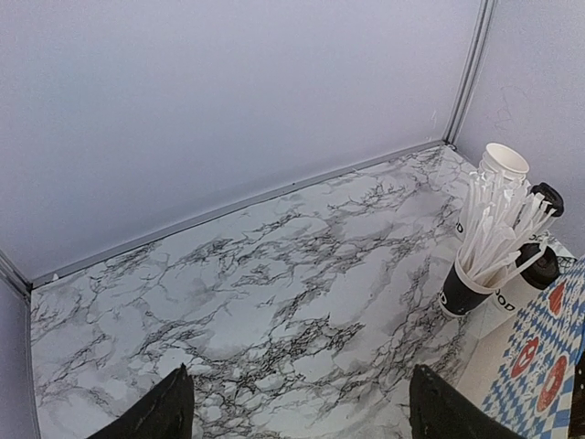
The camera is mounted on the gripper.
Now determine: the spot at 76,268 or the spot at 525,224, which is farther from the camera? The spot at 76,268, I'd say.
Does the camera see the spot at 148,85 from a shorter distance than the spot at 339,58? yes
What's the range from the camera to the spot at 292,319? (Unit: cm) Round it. Close to 46 centimeters.
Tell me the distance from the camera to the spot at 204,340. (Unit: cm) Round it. Somewhere near 42 centimeters.
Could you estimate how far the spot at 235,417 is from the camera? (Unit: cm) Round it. 35 centimeters from the camera.
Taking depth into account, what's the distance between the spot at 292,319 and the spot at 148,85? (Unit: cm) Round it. Close to 42 centimeters.
